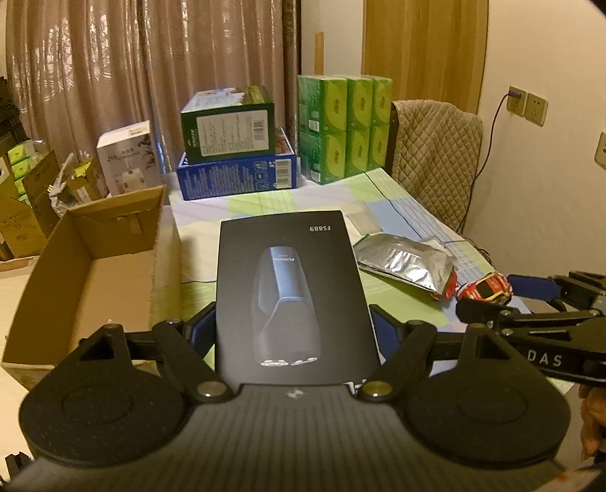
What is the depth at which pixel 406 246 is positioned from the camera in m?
0.44

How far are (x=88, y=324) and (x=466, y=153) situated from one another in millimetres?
1176

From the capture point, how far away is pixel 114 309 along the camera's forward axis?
0.39 meters

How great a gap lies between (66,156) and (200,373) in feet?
6.44

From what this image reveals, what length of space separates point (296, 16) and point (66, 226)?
4.760 ft

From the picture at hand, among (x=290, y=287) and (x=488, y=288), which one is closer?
(x=290, y=287)

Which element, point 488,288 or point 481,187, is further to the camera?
point 481,187

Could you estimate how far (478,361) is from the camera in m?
0.06

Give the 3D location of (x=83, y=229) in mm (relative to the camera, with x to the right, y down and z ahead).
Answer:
(-401, -19, 427)

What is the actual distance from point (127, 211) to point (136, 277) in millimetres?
120

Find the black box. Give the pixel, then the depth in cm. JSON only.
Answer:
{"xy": [291, 291], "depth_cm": 13.7}

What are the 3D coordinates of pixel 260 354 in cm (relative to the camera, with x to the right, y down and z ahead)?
(-1.5, 5.2, 12.0)

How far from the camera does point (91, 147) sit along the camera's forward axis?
1.35 meters

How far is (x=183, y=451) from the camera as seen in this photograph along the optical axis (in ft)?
0.13

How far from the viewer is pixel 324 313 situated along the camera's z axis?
0.429 ft

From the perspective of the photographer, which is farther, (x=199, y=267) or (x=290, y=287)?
(x=199, y=267)

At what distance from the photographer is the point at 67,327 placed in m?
0.33

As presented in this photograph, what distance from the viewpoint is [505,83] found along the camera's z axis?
25.58 inches
